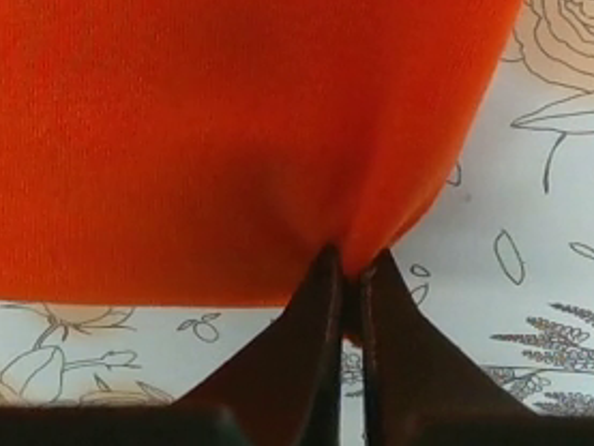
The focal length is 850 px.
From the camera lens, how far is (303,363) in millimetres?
93

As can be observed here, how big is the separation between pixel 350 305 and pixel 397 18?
4.1cm

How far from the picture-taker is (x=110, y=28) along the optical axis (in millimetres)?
121

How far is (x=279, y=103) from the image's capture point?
12.7cm

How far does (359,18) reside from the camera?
11.7cm

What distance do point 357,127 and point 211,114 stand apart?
0.88 inches

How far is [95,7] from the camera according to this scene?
11.9 centimetres

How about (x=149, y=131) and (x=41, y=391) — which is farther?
(x=41, y=391)

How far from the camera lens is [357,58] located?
12.1 centimetres

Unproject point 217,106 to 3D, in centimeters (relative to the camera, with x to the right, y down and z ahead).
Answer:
(-1.2, -1.8, 12.8)

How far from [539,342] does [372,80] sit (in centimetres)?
6.9

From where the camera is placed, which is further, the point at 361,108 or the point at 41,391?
the point at 41,391

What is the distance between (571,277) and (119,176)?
8.1 centimetres

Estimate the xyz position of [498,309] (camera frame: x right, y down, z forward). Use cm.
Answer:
(3.8, 1.6, 15.8)

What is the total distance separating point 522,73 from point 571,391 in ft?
0.246

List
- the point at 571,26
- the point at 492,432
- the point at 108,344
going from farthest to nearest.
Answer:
1. the point at 108,344
2. the point at 571,26
3. the point at 492,432

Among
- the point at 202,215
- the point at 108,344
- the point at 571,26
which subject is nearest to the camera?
the point at 571,26

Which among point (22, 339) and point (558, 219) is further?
point (22, 339)

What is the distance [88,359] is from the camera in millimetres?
180

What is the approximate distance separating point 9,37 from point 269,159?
42 millimetres

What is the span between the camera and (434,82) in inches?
4.77

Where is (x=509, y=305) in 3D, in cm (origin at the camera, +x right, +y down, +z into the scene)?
(4.0, 1.5, 15.7)

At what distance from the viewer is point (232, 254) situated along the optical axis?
146mm
